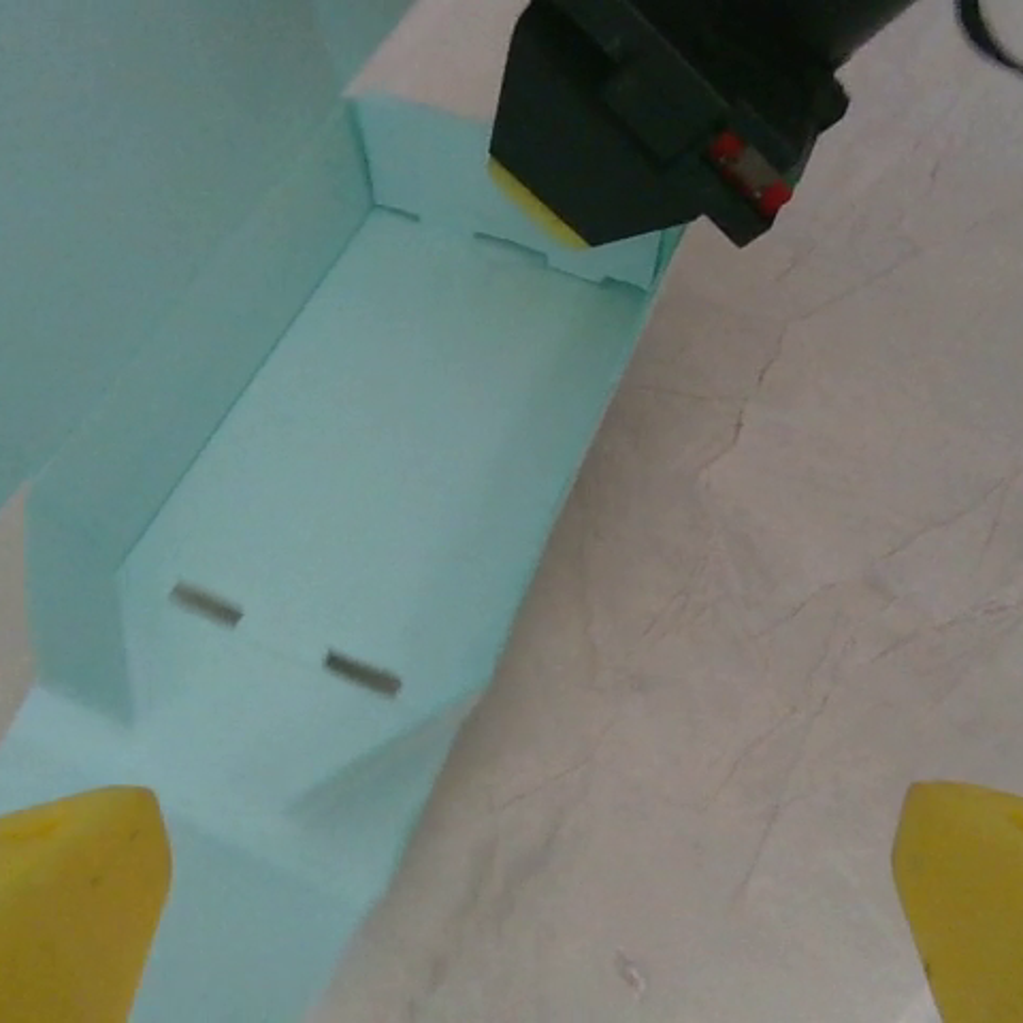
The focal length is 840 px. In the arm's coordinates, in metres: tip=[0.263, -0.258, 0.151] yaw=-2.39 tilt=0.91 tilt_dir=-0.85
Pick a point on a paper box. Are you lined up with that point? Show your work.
Paper box: pixel (386, 427)
Spot straight below the gripper: (506, 881)
Gap right in the picture ≈ -0.036 m
Gap up in the picture ≈ 0.124 m
Picture right, in the arm's axes = (cos(yaw), sin(yaw)) = (cos(-2.39), sin(-2.39)) = (-0.731, -0.683)
Picture up, in the arm's axes = (-sin(yaw), cos(yaw)) = (0.683, -0.731)
Move = gap right × picture right + gap up × picture up = -0.036 × (-0.731, -0.683) + 0.124 × (0.683, -0.731) = (0.111, -0.066) m
New position = tip + move = (0.263, -0.258) + (0.111, -0.066) = (0.374, -0.324) m
Length of the move = √(0.111² + (-0.066)²) = 0.129 m
Lined up (within 0.02 m)? 0.129 ≥ 0.02, so no
